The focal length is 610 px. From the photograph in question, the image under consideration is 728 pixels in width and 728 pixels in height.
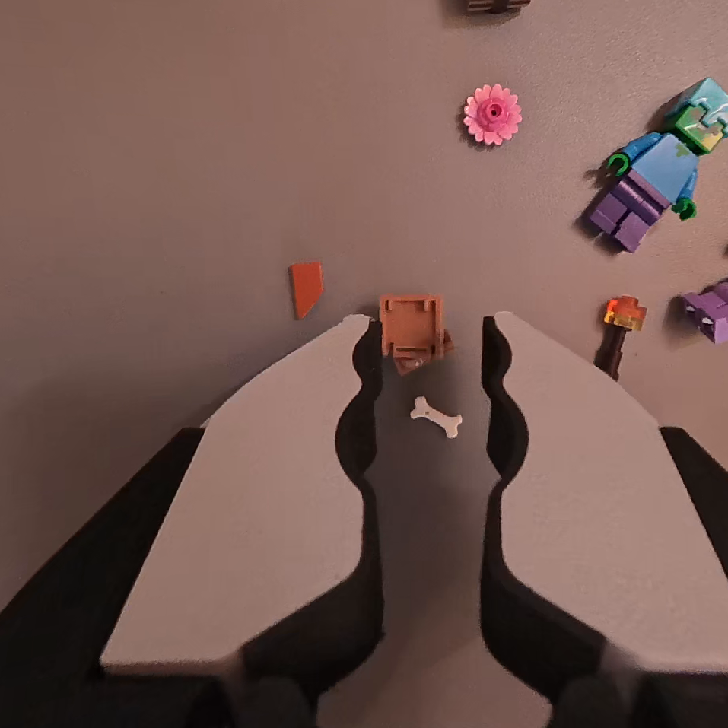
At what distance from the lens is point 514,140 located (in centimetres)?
16.3

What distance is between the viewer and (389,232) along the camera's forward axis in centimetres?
16.9

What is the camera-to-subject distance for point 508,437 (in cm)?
9.7

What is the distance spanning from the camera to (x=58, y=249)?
6.92 inches

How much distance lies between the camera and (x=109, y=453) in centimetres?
18.3

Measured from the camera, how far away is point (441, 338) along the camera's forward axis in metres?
0.15

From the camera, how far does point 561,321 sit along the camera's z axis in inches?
6.63
